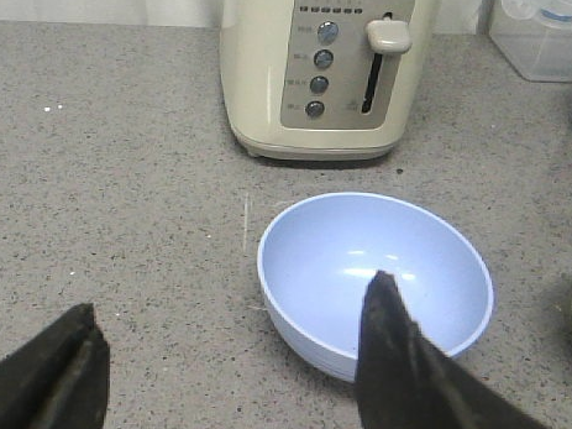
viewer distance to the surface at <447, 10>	722 millimetres
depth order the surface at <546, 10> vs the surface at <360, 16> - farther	the surface at <546, 10>
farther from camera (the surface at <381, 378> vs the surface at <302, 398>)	the surface at <302, 398>
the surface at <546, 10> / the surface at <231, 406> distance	506 millimetres
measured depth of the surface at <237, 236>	443 millimetres
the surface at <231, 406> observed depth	339 millimetres
